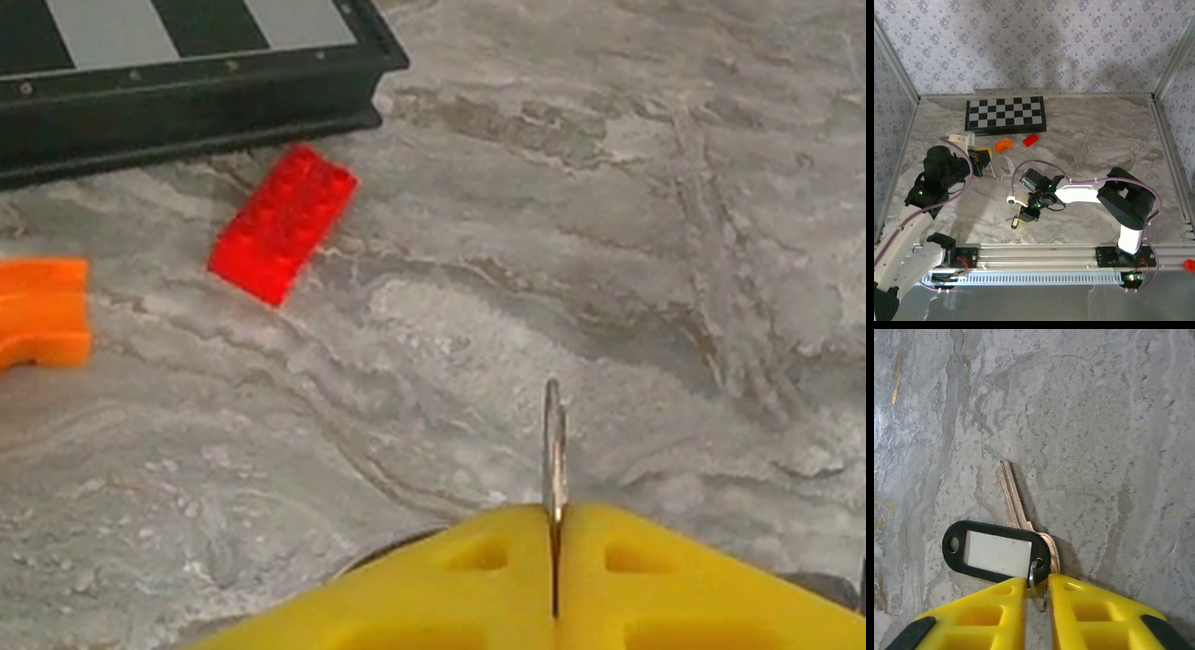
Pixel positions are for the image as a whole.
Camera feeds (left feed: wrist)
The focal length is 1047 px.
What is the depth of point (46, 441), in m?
0.332
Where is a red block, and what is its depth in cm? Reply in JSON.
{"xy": [283, 222], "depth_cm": 40.3}
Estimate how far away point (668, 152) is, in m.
0.569
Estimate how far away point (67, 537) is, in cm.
31.6
